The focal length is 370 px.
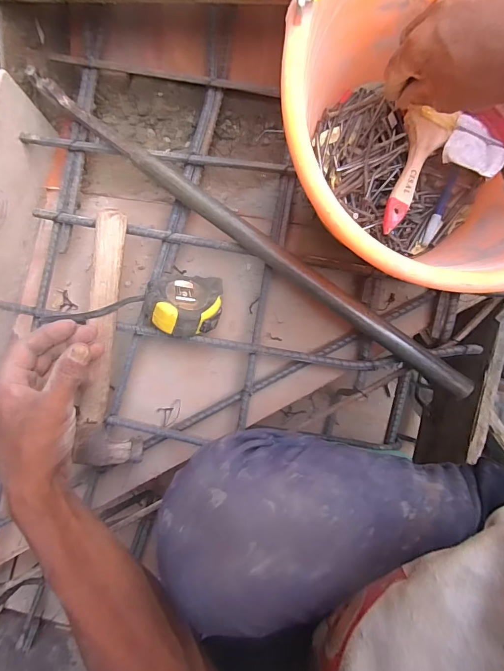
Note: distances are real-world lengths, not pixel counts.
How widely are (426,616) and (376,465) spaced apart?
14.0cm

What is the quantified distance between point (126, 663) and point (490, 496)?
0.38 metres

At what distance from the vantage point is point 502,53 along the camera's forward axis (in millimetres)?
264

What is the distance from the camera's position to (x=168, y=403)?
1.625 feet

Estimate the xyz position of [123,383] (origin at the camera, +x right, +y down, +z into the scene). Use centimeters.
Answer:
(-16.1, 6.1, 45.8)

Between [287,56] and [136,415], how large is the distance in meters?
0.41

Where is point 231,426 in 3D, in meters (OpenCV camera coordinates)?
(-0.028, 0.122, 0.490)

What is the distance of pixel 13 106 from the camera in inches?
17.32

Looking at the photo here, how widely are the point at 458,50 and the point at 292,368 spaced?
333 mm

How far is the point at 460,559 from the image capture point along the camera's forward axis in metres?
0.21

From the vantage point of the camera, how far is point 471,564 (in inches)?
7.95

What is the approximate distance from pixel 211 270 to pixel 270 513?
1.115 ft

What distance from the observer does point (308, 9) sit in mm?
252

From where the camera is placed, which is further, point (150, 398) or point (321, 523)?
point (150, 398)

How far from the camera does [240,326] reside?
0.51m

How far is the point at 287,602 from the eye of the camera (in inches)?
10.04

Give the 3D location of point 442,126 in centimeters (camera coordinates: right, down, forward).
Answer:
(20.5, -22.4, 41.2)

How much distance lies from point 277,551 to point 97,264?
1.142ft

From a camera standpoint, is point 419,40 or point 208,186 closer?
point 419,40

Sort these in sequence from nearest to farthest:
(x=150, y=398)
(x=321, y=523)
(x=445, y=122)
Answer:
(x=321, y=523)
(x=445, y=122)
(x=150, y=398)

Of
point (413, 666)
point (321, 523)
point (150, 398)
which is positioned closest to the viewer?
point (413, 666)

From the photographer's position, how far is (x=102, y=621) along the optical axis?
290mm

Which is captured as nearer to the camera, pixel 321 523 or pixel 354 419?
pixel 321 523
